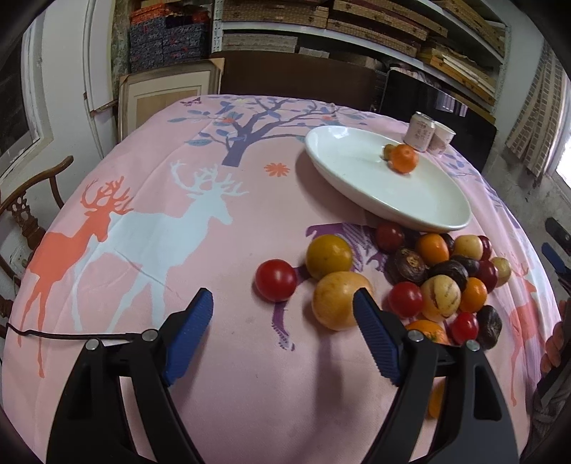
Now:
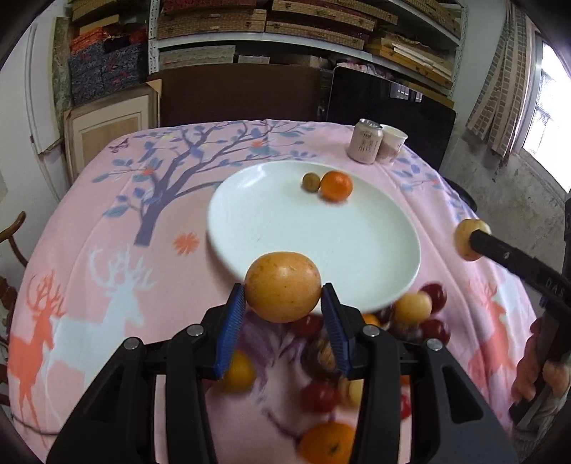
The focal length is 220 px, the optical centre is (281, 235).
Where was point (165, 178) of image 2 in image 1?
[248, 126]
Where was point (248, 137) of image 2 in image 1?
[319, 112]
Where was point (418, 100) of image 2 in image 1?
[462, 114]
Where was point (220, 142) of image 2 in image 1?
[293, 110]
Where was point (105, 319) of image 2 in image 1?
[186, 215]
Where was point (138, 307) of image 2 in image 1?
[226, 208]
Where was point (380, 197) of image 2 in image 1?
[435, 170]
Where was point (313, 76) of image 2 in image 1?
[369, 75]
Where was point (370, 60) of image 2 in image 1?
[421, 68]
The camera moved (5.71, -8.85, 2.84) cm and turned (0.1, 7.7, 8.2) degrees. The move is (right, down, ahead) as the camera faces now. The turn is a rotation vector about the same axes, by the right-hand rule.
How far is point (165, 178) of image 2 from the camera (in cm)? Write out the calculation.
Match in image 1: (248, 126)
Lens distortion: too large to triangulate
Depth ≈ 32.1 cm
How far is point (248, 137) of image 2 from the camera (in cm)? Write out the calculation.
Match in image 1: (319, 112)
Lens distortion: too large to triangulate
Depth ≈ 45.3 cm
